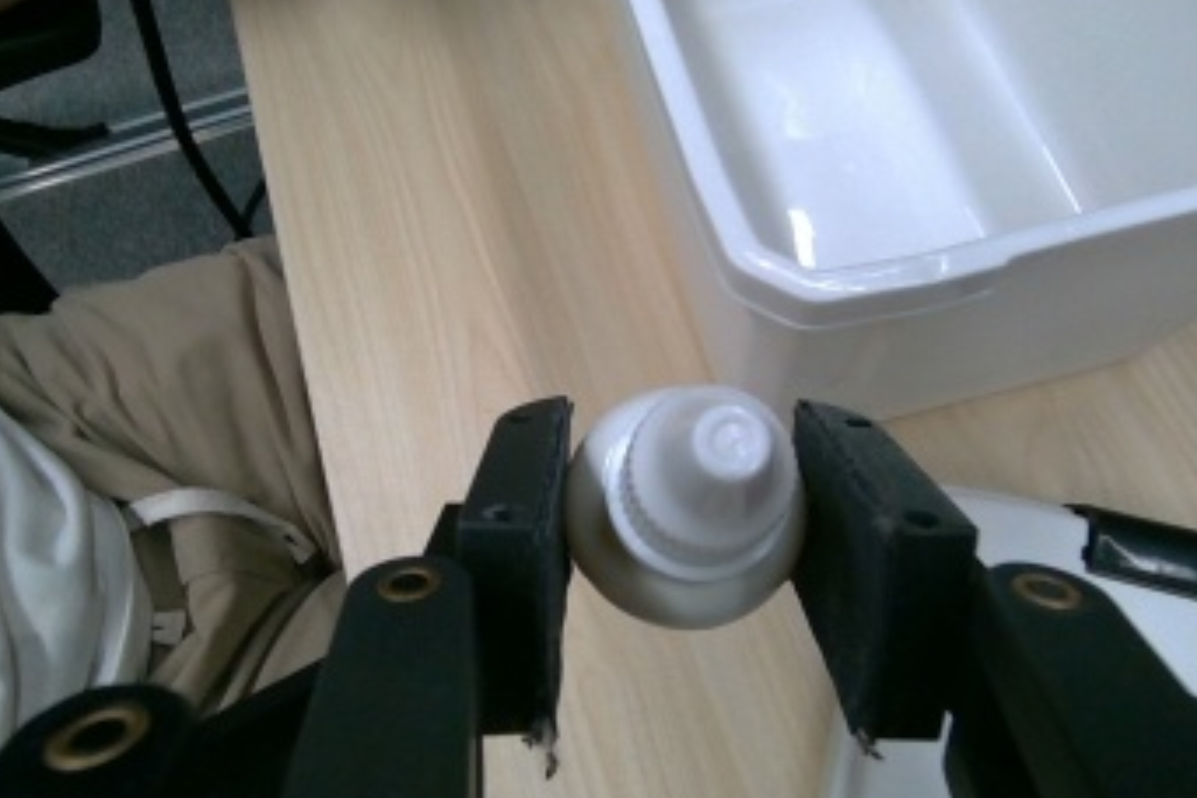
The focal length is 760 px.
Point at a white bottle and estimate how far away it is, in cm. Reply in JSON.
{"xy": [687, 509], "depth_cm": 8.3}
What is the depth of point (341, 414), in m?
0.296
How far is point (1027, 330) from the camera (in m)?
0.211
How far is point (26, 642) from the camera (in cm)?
30.4
